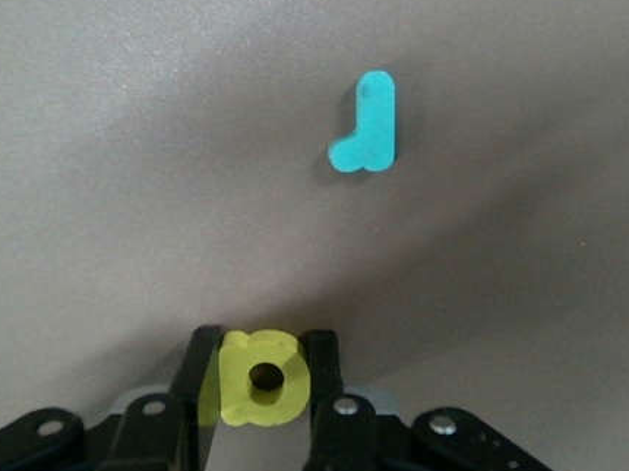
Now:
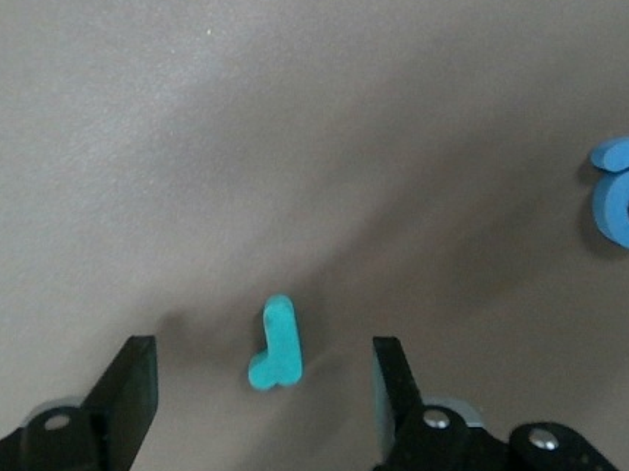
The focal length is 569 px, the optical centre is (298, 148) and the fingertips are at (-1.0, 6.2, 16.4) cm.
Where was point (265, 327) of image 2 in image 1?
[357, 101]
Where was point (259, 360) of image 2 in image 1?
[346, 139]
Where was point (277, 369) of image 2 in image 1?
[365, 152]
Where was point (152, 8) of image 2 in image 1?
out of view
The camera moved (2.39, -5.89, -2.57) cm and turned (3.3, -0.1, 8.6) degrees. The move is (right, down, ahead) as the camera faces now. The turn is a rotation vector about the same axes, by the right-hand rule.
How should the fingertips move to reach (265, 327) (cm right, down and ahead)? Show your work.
Match in image 1: (357, 101)
Lens distortion: small
With the camera's turn undone = (357, 101) rotated by (-3.3, 0.1, -8.6) degrees = (353, 125)
Parallax in y = 125 − 327 = -202 px
Pixels from centre = 125 − 148 = -23 px
Depth = (focal length × move down − pixels from centre × move ahead) ÷ parallax = (569 × (-5.89) − (-23) × (-2.57)) ÷ (-202) = (-3351.41 − 59.11) ÷ (-202) = -3410.52 ÷ (-202) = 16.9 cm
Right of the camera = (x − centre x) × depth ÷ focal length = (265 − 298) × 16.9 ÷ 569 = -1.0 cm
Down from the camera = (y − centre y) × depth ÷ focal length = (327 − 148) × 16.9 ÷ 569 = 5.3 cm
Offset = (right, down, depth) − fingertips = (-1.0, 5.3, 16.9) − (-1.0, 6.2, 16.4) = (0.0, -0.9, 0.5) cm
Would the fingertips close on that exact spot? maybe
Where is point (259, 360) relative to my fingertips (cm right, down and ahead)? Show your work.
Match in image 1: (346, 139)
Lens distortion: small
With the camera's turn undone = (346, 139) rotated by (-3.3, 0.1, -8.6) degrees = (348, 165)
Parallax in y = 165 − 360 = -195 px
Pixels from centre = 165 − 148 = 17 px
Depth = (focal length × move down − pixels from centre × move ahead) ÷ parallax = (569 × (-5.89) − 17 × (-2.57)) ÷ (-195) = (-3351.41 − (-43.69)) ÷ (-195) = -3307.72 ÷ (-195) = 17.0 cm
Right of the camera = (x − centre x) × depth ÷ focal length = (259 − 298) × 17.0 ÷ 569 = -1.2 cm
Down from the camera = (y − centre y) × depth ÷ focal length = (360 − 148) × 17.0 ÷ 569 = 6.3 cm
Offset = (right, down, depth) − fingertips = (-1.2, 6.3, 17.0) − (-1.0, 6.2, 16.4) = (-0.2, 0.1, 0.6) cm
Would the fingertips close on that exact spot? maybe
